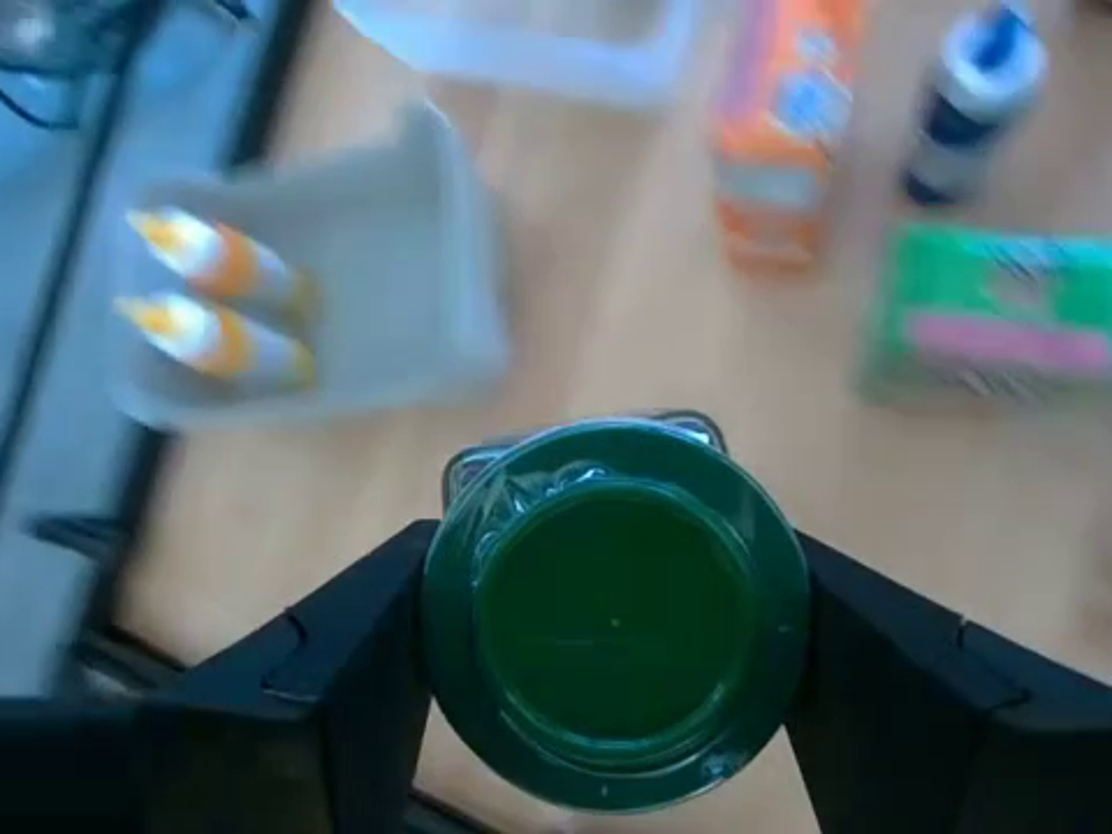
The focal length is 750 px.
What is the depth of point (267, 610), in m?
0.437
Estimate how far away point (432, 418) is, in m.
0.416
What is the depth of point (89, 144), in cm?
171.2
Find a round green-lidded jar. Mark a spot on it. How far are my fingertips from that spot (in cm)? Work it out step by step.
Where the fingertips would meet: pixel (595, 555), depth: about 11.0 cm
Round green-lidded jar: pixel (615, 589), depth: about 8.1 cm
Ahead = object depth - fingertip depth = 8.1 - 11.0 = -2.9 cm
Right of the fingertips: about -0.1 cm
Down from the fingertips: about -0.1 cm
Distance = sqrt(ahead^2 + right^2 + down^2) = sqrt((-2.9)^2 + (-0.1)^2 + (-0.1)^2) = 2.9 cm
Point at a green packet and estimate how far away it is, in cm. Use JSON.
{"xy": [1011, 316], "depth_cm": 22.0}
